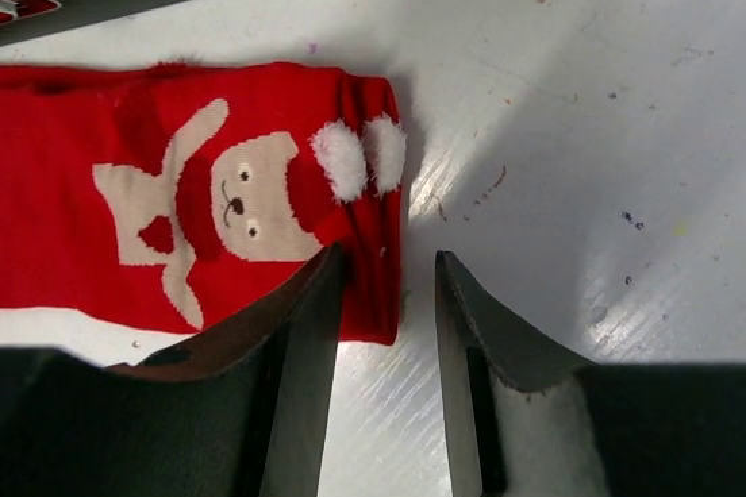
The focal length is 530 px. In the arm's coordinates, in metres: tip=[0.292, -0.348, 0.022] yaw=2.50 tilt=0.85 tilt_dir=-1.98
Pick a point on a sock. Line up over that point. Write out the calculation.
Sock: at (154, 199)
Going straight down, the gripper lands at: (387, 259)
Error right in the picture ≈ -0.077 m
Error up in the picture ≈ 0.015 m
Picture right, in the arm's axes = (cos(yaw), sin(yaw)) = (cos(2.50), sin(2.50)) = (-0.801, 0.598)
Picture up, in the arm's axes = (-sin(yaw), cos(yaw)) = (-0.598, -0.801)
Move = error right × picture right + error up × picture up = -0.077 × (-0.801, 0.598) + 0.015 × (-0.598, -0.801) = (0.053, -0.058) m
Target = tip + move = (0.292, -0.348) + (0.053, -0.058) = (0.345, -0.406) m
Length of the move = √(0.053² + (-0.058)²) = 0.079 m
Lined up already (within 0.02 m)? 0.079 ≥ 0.02, so no
